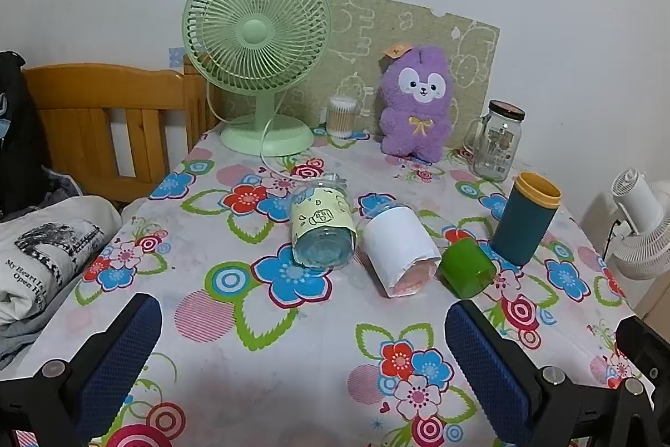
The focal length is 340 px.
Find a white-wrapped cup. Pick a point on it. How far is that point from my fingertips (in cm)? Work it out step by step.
Where the fingertips would meet: at (300, 287), depth ≈ 13.1 cm
White-wrapped cup: at (403, 256), depth ≈ 29.8 cm
Ahead = object depth - fingertip depth = 29.8 - 13.1 = 16.7 cm
Right of the fingertips ≈ 9.3 cm
Down from the fingertips ≈ 1.7 cm
Straight-line distance = √(ahead² + right² + down²) = √(16.7² + 9.3² + 1.7²) = 19.2 cm
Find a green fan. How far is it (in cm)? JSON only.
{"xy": [256, 19], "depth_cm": 41.8}
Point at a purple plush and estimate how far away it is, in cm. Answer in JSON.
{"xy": [416, 85], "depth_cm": 57.0}
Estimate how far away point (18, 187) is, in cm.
64.4
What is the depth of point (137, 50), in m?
0.659
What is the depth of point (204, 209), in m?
0.432
